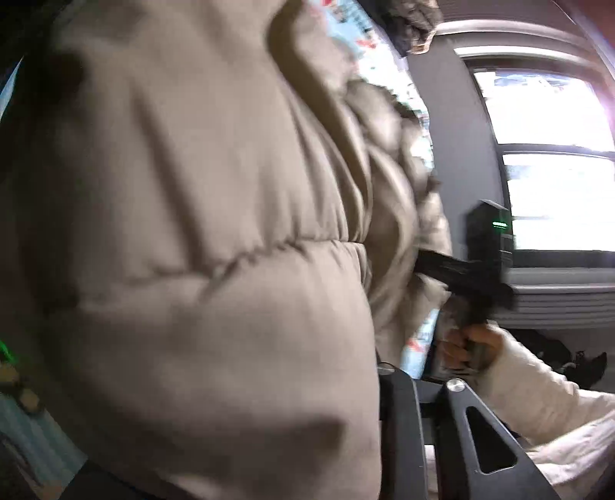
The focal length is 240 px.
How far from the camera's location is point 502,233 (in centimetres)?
18.3

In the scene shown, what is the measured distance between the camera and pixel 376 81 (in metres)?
0.35

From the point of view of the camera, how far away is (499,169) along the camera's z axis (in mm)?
882

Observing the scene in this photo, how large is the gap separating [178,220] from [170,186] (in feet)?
0.03

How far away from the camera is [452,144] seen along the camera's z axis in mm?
1013

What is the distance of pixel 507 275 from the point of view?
6.86 inches

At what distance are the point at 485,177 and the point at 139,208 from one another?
4.584 ft

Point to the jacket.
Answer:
(192, 231)

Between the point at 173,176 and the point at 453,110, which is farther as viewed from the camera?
the point at 453,110

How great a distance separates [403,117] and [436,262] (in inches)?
8.30

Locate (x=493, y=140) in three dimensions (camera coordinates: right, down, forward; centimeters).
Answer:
(100.1, -66.4, 86.5)

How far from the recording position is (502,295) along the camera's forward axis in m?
0.17

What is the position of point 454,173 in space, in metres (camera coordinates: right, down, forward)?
(0.782, -0.482, 1.043)

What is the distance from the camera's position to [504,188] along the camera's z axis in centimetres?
88.5

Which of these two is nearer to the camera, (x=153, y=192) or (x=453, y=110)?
(x=153, y=192)

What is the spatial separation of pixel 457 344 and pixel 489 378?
0.208ft

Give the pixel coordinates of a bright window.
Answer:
(554, 154)

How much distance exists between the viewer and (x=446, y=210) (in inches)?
43.56
